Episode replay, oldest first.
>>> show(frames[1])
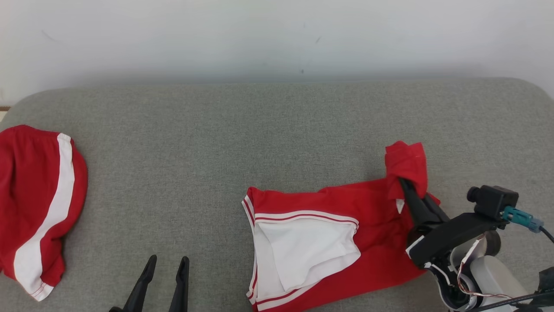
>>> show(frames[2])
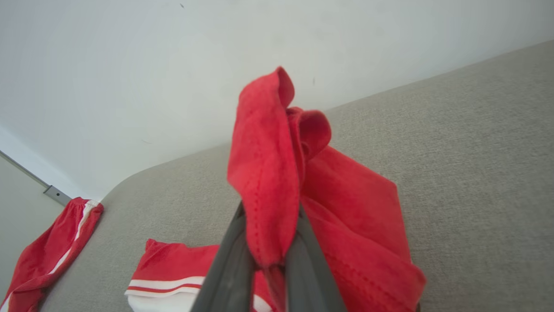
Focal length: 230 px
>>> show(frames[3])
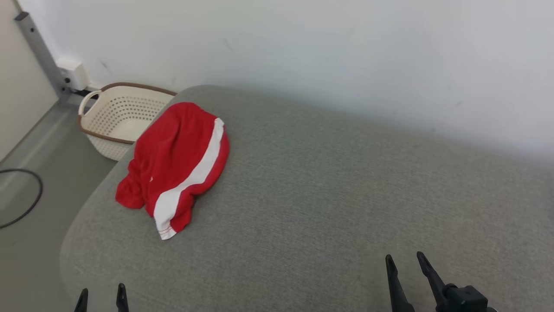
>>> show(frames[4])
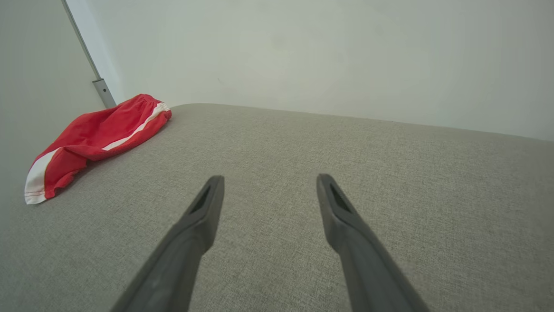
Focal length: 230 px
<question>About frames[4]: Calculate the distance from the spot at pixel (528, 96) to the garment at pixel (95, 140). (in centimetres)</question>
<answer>75.5</answer>
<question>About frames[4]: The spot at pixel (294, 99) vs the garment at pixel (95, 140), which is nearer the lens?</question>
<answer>garment at pixel (95, 140)</answer>
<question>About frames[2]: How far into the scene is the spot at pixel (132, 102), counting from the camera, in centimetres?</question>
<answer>63.0</answer>
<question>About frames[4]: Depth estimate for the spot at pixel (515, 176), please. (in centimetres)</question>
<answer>22.8</answer>
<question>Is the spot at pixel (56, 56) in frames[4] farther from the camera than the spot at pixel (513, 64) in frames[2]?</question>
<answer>yes</answer>
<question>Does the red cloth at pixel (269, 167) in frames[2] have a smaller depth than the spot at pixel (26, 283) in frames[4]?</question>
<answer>yes</answer>
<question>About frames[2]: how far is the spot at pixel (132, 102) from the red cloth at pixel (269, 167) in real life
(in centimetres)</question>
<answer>69.3</answer>
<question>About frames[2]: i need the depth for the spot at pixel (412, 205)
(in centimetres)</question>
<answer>19.1</answer>
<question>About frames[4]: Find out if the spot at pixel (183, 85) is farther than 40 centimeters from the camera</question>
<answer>yes</answer>
